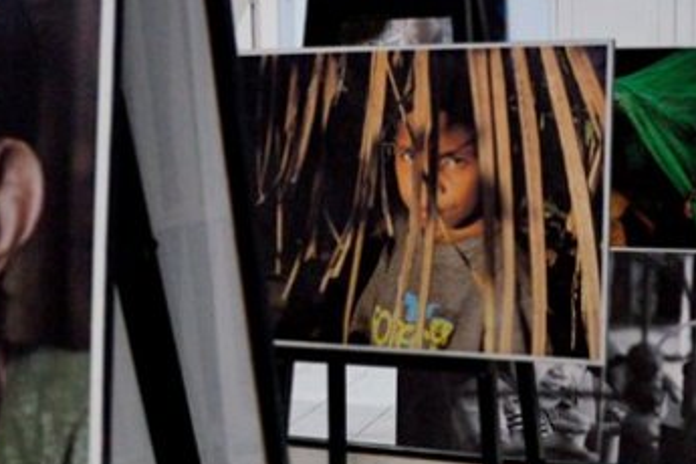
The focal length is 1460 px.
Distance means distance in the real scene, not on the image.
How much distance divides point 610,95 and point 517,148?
0.21 m

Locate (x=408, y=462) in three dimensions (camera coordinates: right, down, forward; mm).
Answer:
(134, 513, 3224)

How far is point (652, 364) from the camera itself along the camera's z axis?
4711 millimetres

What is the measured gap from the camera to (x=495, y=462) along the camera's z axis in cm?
298

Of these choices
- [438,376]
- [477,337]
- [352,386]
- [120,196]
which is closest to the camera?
[120,196]

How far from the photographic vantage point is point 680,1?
7.39 metres

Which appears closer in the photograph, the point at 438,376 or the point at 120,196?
the point at 120,196

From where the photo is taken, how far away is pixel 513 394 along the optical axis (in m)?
4.70

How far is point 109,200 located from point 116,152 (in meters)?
0.06

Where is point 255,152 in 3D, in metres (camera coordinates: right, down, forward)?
(-0.19, -0.17, 3.05)

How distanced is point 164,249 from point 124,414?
0.23 metres

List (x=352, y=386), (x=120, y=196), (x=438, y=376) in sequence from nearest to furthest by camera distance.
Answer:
1. (x=120, y=196)
2. (x=438, y=376)
3. (x=352, y=386)

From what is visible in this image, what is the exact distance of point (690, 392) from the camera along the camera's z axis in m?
4.69

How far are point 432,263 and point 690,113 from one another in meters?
2.06

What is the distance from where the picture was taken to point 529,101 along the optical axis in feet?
9.62

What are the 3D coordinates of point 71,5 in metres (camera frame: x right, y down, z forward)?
(-0.27, -0.22, 1.42)

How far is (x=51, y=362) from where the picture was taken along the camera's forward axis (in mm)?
1426

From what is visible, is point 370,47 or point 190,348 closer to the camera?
point 190,348

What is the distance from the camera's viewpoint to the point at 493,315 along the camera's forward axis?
2923 millimetres

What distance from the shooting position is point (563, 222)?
295 cm

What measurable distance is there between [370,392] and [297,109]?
10.8ft

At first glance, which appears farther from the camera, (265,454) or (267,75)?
(267,75)

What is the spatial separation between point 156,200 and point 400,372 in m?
2.90
